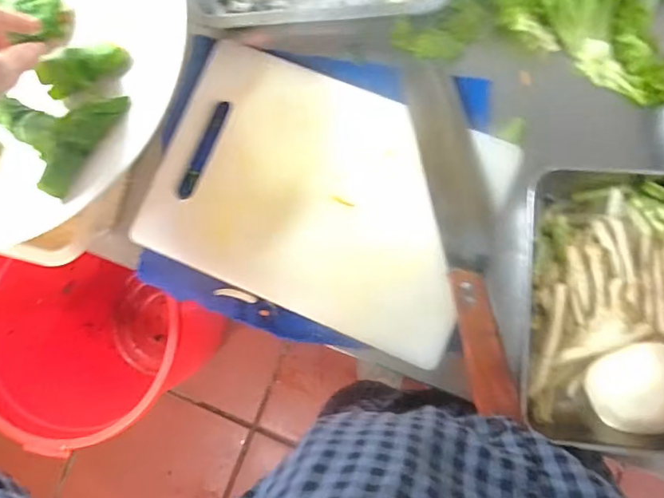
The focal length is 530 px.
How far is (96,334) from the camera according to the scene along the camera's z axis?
1.319 m

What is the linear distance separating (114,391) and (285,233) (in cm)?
109.9

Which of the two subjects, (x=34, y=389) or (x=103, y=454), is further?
(x=103, y=454)

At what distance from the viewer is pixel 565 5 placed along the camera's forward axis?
0.461 metres

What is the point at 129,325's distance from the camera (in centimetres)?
137.4

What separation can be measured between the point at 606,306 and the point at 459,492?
22.5cm

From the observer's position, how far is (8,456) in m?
1.232

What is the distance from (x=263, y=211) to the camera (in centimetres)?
49.6

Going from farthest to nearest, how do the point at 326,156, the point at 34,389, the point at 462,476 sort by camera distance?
the point at 34,389 → the point at 326,156 → the point at 462,476

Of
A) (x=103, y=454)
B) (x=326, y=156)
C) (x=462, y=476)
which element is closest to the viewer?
(x=462, y=476)

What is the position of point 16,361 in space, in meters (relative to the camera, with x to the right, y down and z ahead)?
(-0.682, 0.244, 1.143)

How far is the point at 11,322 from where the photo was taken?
1.113 metres

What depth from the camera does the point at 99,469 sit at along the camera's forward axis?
135.8 cm

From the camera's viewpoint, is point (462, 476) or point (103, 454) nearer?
point (462, 476)

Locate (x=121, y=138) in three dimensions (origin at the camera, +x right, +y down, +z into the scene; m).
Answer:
(-0.171, -0.090, 0.429)

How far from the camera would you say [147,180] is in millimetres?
514

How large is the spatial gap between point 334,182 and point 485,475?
0.901ft

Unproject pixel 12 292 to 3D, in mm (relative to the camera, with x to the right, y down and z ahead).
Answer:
(-666, 90, 1101)

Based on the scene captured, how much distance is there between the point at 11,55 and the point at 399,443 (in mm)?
368

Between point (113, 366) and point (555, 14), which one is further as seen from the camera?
point (113, 366)

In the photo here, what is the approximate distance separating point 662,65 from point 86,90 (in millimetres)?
495

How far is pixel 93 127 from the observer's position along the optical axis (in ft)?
1.405
